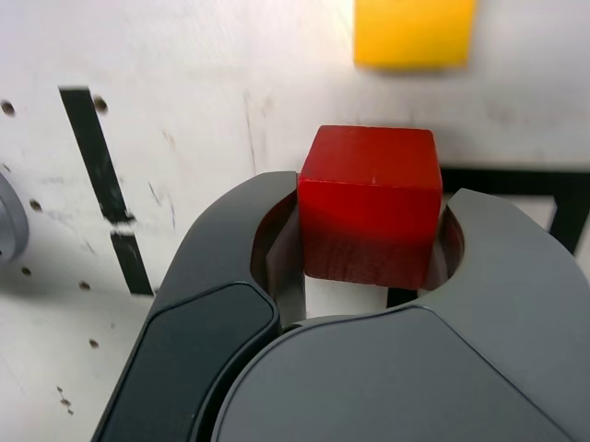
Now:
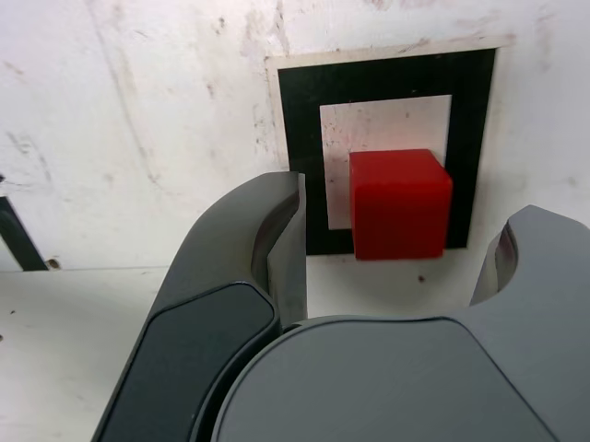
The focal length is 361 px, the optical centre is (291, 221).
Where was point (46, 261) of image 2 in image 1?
[153, 288]
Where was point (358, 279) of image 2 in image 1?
hidden
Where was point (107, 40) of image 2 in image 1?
[253, 124]
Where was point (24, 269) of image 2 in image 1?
[131, 291]
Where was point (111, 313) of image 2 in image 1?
hidden
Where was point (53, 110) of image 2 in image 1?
[192, 171]
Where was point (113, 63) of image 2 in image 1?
[254, 142]
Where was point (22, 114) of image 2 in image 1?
[165, 172]
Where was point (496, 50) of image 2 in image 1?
out of view
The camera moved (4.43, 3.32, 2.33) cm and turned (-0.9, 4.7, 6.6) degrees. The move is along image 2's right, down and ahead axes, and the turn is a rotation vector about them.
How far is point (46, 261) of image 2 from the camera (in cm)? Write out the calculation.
Same point in image 1: (153, 288)
Lens distortion: small
With the camera's turn undone = (153, 288) rotated by (0.9, -4.7, -6.6) degrees = (127, 302)
Shift in x = 127 - 46 = 81 px
Pixels from centre = 127 - 291 = -164 px
Depth = (focal length * move right - pixels from centre * move ahead) / shift = (361 * 4.43 - (-164) * 2.33) / 81 = (1599.23 - (-382.12)) / 81 = 1981.35 / 81 = 24.5 cm
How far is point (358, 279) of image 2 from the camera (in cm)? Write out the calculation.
Same point in image 1: hidden, so can't triangulate
Estimated depth ~ 22.9 cm
